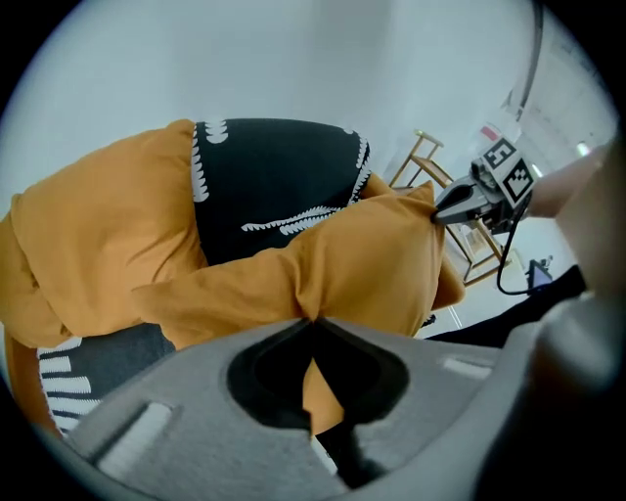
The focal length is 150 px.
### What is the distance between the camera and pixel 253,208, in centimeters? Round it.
40

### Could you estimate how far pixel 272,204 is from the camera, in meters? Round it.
0.43

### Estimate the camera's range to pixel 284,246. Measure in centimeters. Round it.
43

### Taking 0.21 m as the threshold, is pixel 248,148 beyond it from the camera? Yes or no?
yes

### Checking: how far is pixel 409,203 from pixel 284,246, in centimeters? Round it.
34

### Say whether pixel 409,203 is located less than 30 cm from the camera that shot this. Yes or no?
yes

